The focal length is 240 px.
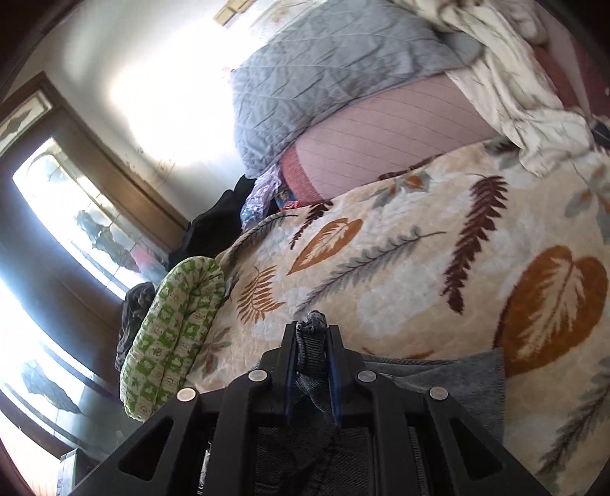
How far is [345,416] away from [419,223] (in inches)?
12.23

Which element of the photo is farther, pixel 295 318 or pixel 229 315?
pixel 229 315

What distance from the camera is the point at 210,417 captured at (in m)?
0.06

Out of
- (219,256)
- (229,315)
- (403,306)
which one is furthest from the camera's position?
(219,256)

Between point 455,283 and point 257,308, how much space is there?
0.36m

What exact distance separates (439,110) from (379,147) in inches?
6.02

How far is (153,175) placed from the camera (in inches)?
41.83

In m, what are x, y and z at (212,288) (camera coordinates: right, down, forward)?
(-0.258, 0.052, 0.585)

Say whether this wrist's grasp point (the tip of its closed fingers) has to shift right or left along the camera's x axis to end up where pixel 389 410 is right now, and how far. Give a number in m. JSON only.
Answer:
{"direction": "right", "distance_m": 0.023}

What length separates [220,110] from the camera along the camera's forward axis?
73.7 cm

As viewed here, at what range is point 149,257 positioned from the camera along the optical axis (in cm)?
103.8

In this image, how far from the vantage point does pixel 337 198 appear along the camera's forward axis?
524 mm

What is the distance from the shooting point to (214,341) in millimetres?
491

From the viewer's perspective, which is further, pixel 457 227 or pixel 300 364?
pixel 457 227

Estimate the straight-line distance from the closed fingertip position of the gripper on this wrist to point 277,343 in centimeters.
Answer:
24.4

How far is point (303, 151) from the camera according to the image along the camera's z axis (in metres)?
0.52

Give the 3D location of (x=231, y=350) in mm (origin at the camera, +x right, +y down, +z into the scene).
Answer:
(-151, 159, 420)

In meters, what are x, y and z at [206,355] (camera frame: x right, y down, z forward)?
(-0.235, 0.198, 0.476)

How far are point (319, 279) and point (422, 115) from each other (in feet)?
1.22

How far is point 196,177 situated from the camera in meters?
1.05

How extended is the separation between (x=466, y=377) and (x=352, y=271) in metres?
0.23

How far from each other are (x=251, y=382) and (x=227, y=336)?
426mm

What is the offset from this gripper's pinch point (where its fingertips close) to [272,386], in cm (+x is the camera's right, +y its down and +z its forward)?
(-1.4, 0.5, -5.4)

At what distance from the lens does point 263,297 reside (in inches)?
18.69

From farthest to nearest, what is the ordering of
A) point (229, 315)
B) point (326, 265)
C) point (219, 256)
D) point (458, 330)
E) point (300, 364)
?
point (219, 256) → point (229, 315) → point (326, 265) → point (458, 330) → point (300, 364)

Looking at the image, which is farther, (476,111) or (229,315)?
(229,315)

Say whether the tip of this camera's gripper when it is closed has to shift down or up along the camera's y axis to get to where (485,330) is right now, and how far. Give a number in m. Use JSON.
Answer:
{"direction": "down", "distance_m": 0.022}
